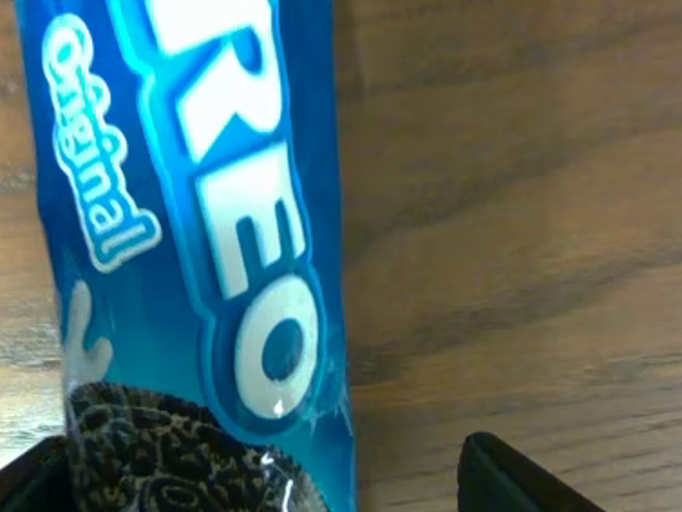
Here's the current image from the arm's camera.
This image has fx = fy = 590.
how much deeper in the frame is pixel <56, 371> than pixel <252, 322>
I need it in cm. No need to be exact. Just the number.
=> 3
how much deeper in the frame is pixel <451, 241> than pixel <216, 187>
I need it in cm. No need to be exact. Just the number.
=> 5
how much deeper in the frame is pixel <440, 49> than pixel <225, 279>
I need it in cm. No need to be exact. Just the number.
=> 4
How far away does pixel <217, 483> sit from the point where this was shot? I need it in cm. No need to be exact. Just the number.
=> 7
